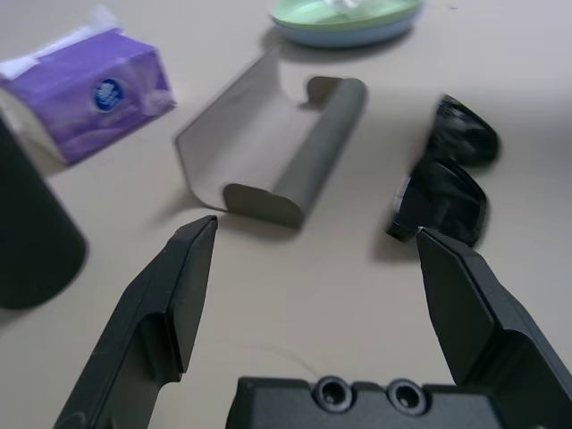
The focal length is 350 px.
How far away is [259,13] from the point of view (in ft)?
1.791

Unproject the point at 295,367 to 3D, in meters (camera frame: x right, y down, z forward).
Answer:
(0.005, 0.072, 0.165)

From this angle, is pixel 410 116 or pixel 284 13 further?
pixel 284 13

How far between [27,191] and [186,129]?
0.092m

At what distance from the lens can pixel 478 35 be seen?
401mm

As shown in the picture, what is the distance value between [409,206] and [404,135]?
0.104 m

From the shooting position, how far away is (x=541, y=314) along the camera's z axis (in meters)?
0.170

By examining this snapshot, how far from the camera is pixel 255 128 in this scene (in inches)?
12.07

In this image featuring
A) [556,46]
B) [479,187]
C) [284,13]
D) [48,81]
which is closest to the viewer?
[479,187]

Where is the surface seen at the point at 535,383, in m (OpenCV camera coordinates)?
(0.052, 0.035, 0.072)

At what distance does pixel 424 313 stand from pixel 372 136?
160 millimetres

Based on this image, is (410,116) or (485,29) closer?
(410,116)

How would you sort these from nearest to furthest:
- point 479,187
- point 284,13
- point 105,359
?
point 105,359 < point 479,187 < point 284,13

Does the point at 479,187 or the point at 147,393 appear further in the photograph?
the point at 479,187

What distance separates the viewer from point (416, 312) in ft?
0.585

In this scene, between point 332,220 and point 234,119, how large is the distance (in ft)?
0.376

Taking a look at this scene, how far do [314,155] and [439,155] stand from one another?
8.1 centimetres

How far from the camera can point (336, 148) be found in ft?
0.829

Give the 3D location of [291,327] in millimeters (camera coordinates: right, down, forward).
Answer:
(3, 57, 179)

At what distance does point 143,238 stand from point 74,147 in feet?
0.417

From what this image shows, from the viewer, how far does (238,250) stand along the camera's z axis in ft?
0.720

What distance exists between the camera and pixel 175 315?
81 millimetres

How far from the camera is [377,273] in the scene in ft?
0.647
